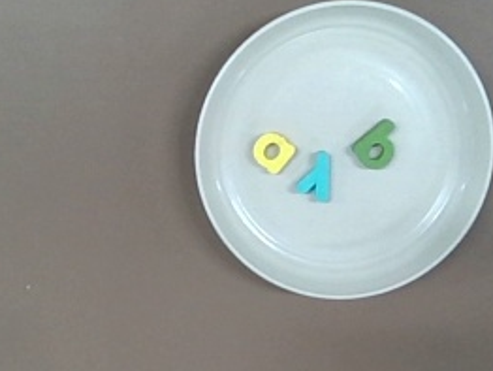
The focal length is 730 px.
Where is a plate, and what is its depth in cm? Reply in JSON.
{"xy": [339, 208], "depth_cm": 51.0}
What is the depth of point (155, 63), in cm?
49.2
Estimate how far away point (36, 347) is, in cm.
54.7
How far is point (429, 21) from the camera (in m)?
0.48
